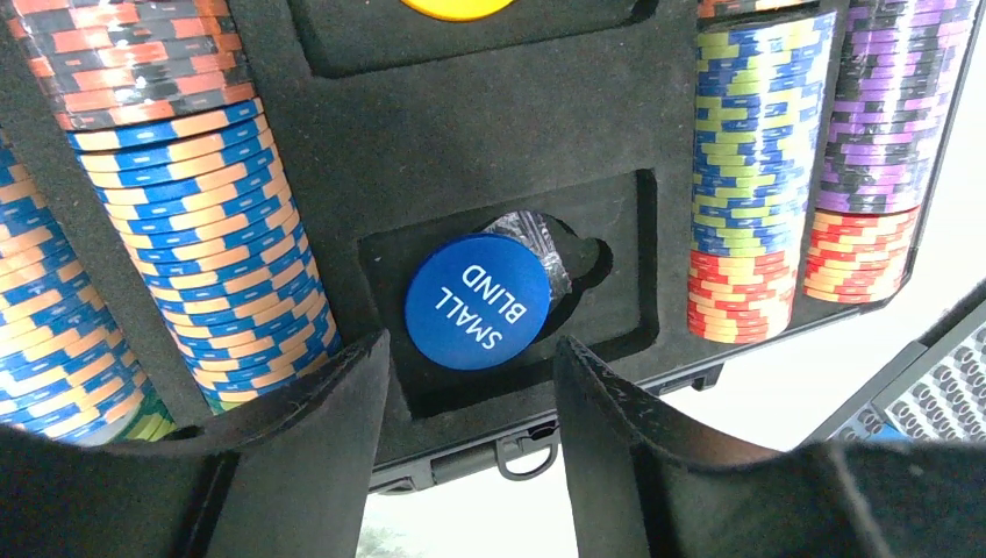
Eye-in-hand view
[INFO] the blue SMALL BLIND button @ [478, 300] width (real): 0.05 m
[INFO] range the foam @ [464, 141] to the blue SMALL BLIND button @ [478, 300]: 0.05 m
